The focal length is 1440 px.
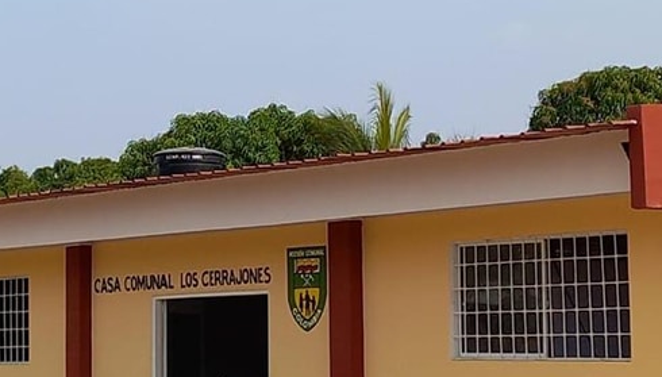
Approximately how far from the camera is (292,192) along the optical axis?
12.5 metres

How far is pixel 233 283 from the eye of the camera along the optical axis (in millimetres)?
13770

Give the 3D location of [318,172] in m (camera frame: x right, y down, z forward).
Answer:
(-0.11, -0.14, 12.28)

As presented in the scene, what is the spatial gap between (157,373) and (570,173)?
5.68 metres

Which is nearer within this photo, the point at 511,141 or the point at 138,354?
the point at 511,141

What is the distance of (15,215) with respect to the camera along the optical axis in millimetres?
15038

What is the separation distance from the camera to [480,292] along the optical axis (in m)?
11.9

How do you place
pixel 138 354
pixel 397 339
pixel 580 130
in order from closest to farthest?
pixel 580 130 → pixel 397 339 → pixel 138 354

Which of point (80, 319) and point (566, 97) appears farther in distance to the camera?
point (566, 97)

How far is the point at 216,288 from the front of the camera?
45.6 feet

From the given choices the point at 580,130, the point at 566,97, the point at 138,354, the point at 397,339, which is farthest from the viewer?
the point at 566,97

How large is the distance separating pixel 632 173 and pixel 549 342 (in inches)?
79.6

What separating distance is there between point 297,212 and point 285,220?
158 millimetres

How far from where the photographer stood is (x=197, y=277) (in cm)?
1411

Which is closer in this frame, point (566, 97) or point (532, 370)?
point (532, 370)

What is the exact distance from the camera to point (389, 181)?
38.5 feet

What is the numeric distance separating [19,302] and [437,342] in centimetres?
589

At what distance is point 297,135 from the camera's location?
36.2 metres

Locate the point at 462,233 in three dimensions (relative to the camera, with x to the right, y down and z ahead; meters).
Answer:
(1.07, 0.37, 11.92)

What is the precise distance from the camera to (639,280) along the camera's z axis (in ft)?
35.6

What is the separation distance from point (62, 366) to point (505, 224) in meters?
5.89

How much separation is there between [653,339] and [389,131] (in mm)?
14298

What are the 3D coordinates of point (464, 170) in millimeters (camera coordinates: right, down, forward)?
(1016, -133, 11188)
